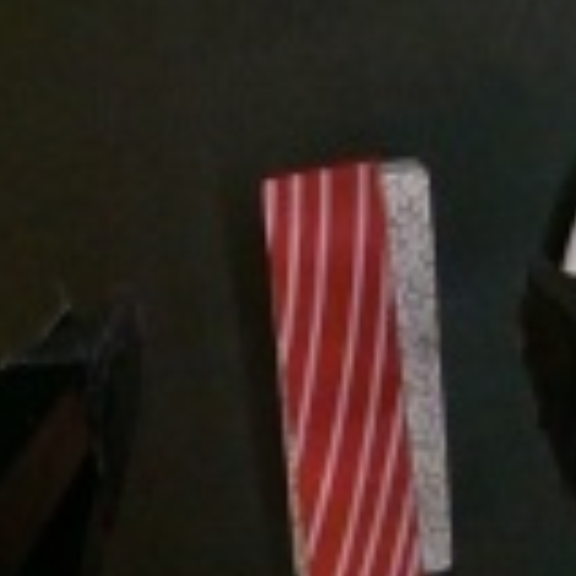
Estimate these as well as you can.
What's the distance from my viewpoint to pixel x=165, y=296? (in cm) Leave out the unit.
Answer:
21.5
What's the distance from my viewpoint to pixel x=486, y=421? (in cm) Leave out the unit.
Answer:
21.1
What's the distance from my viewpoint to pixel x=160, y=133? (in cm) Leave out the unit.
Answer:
21.0
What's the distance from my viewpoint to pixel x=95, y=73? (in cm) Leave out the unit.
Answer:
21.0
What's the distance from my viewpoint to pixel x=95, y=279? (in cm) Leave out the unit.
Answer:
21.7
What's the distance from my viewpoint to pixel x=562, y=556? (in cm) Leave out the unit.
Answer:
21.2
